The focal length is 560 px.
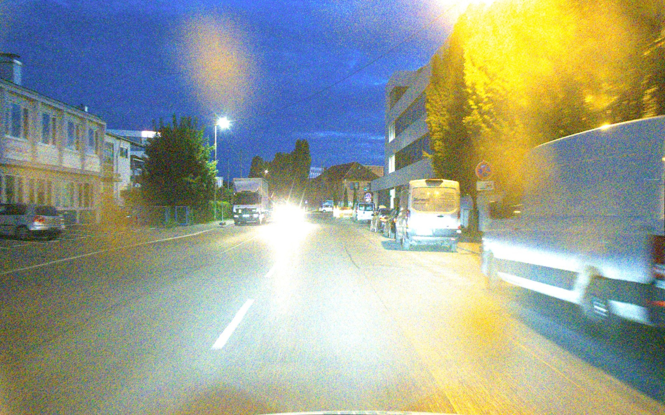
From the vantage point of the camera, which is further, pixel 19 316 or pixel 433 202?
pixel 433 202

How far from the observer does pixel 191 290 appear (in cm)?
1021

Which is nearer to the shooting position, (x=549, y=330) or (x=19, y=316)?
(x=549, y=330)

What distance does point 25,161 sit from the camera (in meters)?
28.1

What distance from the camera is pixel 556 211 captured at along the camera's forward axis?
811 centimetres

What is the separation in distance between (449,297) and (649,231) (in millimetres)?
4048

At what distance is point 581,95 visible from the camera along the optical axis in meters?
14.0

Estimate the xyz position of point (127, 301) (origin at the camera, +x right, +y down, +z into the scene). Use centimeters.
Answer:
(-347, 152, 920)

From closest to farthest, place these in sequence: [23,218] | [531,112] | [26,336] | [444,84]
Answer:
1. [26,336]
2. [531,112]
3. [23,218]
4. [444,84]

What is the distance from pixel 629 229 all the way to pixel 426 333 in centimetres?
257

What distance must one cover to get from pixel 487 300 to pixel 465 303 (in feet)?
2.19

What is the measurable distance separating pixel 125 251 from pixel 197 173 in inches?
1214

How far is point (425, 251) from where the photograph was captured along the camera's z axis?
19755mm

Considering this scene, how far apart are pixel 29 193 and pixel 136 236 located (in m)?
6.09

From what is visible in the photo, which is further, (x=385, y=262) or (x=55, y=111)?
(x=55, y=111)

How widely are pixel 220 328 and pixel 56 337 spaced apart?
190 centimetres

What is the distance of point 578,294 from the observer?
719 centimetres

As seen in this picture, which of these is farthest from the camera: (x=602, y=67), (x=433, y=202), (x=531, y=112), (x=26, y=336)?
(x=433, y=202)

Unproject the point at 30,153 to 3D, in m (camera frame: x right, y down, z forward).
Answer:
(-15.74, -2.48, 28.63)

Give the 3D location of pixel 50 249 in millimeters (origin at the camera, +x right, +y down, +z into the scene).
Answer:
(-9934, 1509, 19310)

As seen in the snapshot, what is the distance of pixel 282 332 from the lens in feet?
22.5

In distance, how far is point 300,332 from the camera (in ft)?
22.7

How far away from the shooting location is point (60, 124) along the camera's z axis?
3195 centimetres
